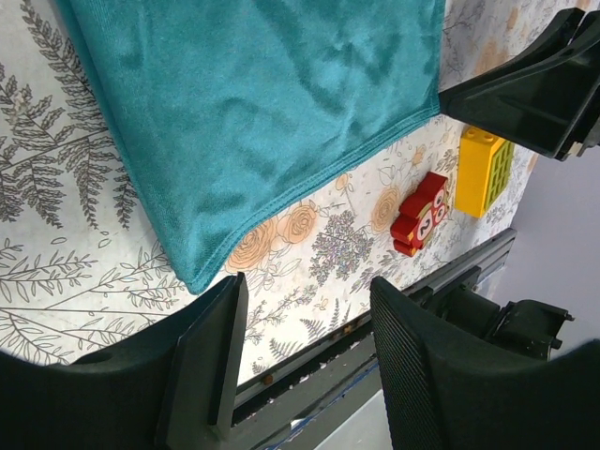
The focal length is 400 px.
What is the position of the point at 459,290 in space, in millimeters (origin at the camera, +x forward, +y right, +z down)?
(563, 226, 92)

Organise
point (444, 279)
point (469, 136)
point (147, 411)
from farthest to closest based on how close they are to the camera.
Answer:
point (444, 279), point (469, 136), point (147, 411)

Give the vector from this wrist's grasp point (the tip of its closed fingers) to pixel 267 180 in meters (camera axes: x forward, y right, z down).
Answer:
(0.061, -0.019, -0.043)

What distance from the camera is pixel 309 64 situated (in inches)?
7.97

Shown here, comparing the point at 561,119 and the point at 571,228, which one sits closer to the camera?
the point at 561,119

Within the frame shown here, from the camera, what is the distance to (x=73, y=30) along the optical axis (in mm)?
126

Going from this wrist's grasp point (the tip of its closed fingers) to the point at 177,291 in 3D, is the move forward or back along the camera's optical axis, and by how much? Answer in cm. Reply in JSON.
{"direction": "forward", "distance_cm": 5.2}

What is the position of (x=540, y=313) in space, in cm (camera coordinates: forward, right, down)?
(49.3, 30.2, 11.1)

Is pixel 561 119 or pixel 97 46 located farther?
pixel 561 119

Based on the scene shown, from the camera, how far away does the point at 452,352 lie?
73mm

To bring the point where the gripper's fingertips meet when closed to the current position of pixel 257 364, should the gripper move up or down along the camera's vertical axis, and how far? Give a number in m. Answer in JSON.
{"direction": "down", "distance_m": 0.077}

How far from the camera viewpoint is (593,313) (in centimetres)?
72.5

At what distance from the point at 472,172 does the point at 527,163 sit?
0.299m

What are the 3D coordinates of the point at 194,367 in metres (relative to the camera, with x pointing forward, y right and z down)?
(0.087, -0.023, 0.031)

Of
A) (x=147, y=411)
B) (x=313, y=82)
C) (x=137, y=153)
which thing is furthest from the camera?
(x=313, y=82)

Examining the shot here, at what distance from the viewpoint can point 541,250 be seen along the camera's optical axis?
0.768 meters

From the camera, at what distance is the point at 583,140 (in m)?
0.266

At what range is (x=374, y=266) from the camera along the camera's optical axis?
1.179 feet

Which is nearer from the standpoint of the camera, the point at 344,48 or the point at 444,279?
the point at 344,48

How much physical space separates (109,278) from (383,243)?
241mm

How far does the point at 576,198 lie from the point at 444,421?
801 millimetres

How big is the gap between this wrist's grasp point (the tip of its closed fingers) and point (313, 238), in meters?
0.123

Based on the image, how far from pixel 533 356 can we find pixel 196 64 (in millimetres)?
498

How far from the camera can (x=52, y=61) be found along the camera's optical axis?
12.7 centimetres

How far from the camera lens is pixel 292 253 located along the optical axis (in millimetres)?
261

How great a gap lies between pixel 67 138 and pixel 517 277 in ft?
2.832

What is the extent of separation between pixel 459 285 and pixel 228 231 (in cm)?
46.4
